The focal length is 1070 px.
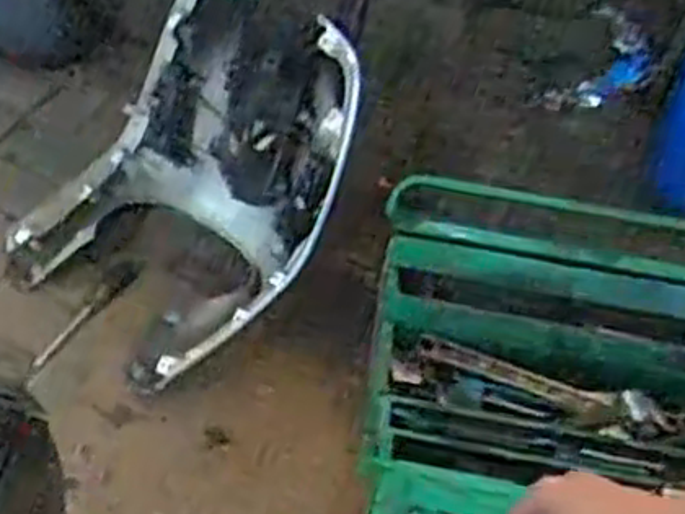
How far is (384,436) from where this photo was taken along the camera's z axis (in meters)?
1.35

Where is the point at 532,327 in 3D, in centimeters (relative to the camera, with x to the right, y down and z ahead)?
(26.7, 9.8, 158.6)

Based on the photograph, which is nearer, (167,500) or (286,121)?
(167,500)

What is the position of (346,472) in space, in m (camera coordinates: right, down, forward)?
(0.003, 0.296, 1.513)

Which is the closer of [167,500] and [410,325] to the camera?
[167,500]

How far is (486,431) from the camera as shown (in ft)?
4.69

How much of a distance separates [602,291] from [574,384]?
0.14 meters

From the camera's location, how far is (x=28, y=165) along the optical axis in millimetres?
1780

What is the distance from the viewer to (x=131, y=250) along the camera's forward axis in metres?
1.69

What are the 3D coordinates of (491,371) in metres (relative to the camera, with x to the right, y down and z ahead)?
(0.209, 0.161, 1.581)

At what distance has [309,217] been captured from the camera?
1.63m

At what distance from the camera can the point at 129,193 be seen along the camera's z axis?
173.5 centimetres

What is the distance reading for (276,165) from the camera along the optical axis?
166.2 cm

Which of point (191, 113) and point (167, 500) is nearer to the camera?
point (167, 500)

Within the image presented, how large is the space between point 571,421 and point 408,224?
0.35 m

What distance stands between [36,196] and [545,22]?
105.6 cm

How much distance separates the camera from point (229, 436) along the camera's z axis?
150.2cm

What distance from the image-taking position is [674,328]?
1596mm

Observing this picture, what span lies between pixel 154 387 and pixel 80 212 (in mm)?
356

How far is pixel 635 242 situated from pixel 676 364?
0.18 metres

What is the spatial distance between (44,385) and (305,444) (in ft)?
1.23
